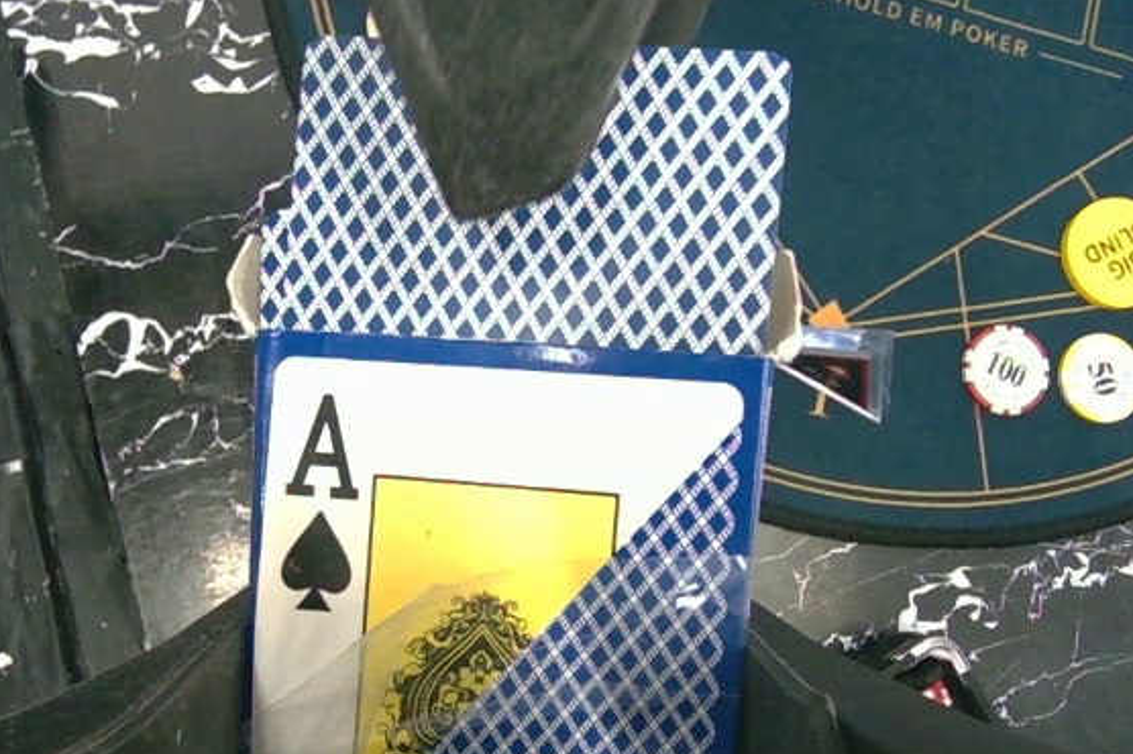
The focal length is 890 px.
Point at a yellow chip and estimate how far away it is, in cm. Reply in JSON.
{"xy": [1113, 235], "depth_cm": 39.3}
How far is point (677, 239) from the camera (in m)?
0.109
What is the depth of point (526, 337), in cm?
11.1
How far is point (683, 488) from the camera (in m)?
0.107
